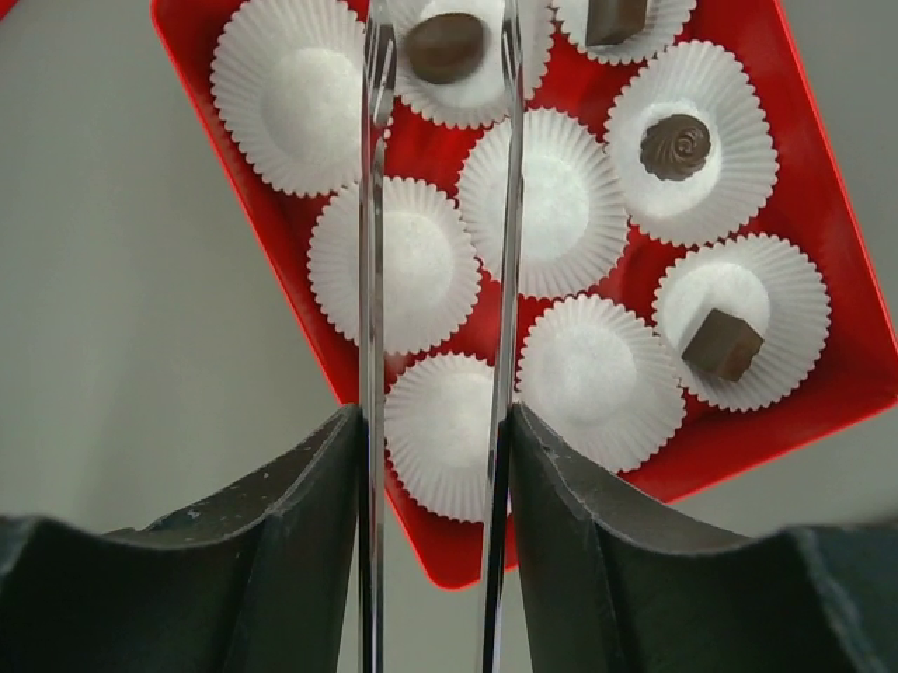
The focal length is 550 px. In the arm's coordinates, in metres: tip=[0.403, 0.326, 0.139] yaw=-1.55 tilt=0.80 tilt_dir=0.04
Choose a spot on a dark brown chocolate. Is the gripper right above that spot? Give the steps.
Dark brown chocolate: at (678, 140)
Where the gripper would land: (442, 371)
Offset right in the picture ≈ 0.100 m
Offset up in the picture ≈ 0.099 m
Picture right, in the arm's axes = (cos(yaw), sin(yaw)) = (cos(-1.55), sin(-1.55)) = (0.021, -1.000)
Picture up, in the arm's axes = (-sin(yaw), cos(yaw)) = (1.000, 0.021)
Move = offset right × picture right + offset up × picture up = 0.100 × (0.021, -1.000) + 0.099 × (1.000, 0.021) = (0.101, -0.098) m
Target = tip + move = (0.403, 0.326) + (0.101, -0.098) = (0.504, 0.228) m
Length of the move = √(0.101² + (-0.098)²) = 0.141 m
Lined up (within 0.02 m)? 0.141 ≥ 0.02, so no
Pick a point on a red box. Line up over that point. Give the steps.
Red box: at (852, 384)
Where the gripper would land: (442, 371)
Offset right in the picture ≈ 0.166 m
Offset up in the picture ≈ -0.002 m
Picture right, in the arm's axes = (cos(yaw), sin(yaw)) = (cos(-1.55), sin(-1.55)) = (0.021, -1.000)
Picture up, in the arm's axes = (-sin(yaw), cos(yaw)) = (1.000, 0.021)
Move = offset right × picture right + offset up × picture up = 0.166 × (0.021, -1.000) + (-0.002) × (1.000, 0.021) = (0.001, -0.166) m
Target = tip + move = (0.403, 0.326) + (0.001, -0.166) = (0.404, 0.160) m
Length of the move = √(0.001² + (-0.166)²) = 0.166 m
Lined up already (within 0.02 m)? 0.166 ≥ 0.02, so no
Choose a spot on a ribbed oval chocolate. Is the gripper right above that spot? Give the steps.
Ribbed oval chocolate: at (444, 48)
Where the gripper would land: (442, 371)
Offset right in the picture ≈ 0.001 m
Offset up in the picture ≈ 0.133 m
Picture right, in the arm's axes = (cos(yaw), sin(yaw)) = (cos(-1.55), sin(-1.55)) = (0.021, -1.000)
Picture up, in the arm's axes = (-sin(yaw), cos(yaw)) = (1.000, 0.021)
Move = offset right × picture right + offset up × picture up = 0.001 × (0.021, -1.000) + 0.133 × (1.000, 0.021) = (0.133, 0.002) m
Target = tip + move = (0.403, 0.326) + (0.133, 0.002) = (0.536, 0.328) m
Length of the move = √(0.133² + 0.002²) = 0.133 m
Lined up (within 0.02 m)? 0.133 ≥ 0.02, so no
